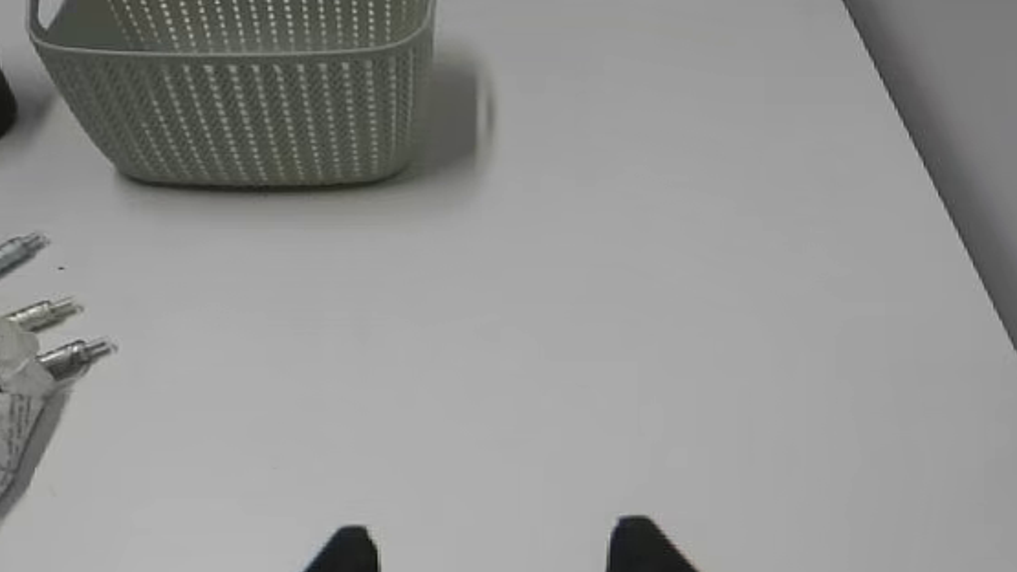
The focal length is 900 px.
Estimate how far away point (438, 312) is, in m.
0.455
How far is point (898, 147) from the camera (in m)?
0.534
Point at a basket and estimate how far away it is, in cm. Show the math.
Position in the image: (195, 90)
Edges: (61, 92), (426, 92)
Apparent size = 426 − 61 = 365 px
Real size ≈ 18.6 cm
Distance = focal length × real size / apparent size = 900 × 18.6 / 365 = 45.9 cm
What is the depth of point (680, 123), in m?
0.550
